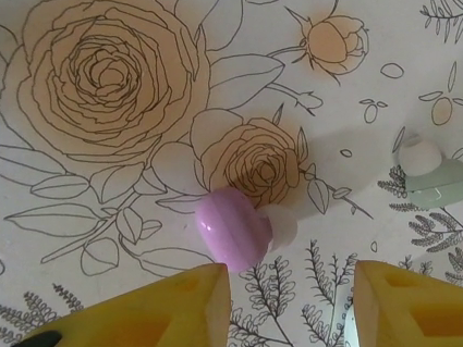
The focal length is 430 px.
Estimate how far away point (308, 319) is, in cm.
13.2
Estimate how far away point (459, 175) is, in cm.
12.8
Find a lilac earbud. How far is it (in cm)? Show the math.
Pixel: (236, 232)
Edges: (225, 188), (264, 255)
Apparent span = sqrt((264 - 225)**2 + (255 - 188)**2) = 78 px
True span ~ 1.9 cm
Distance from the camera = focal length * true span / apparent span = 430 * 1.9 / 78 = 10.5 cm
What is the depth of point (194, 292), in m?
0.08
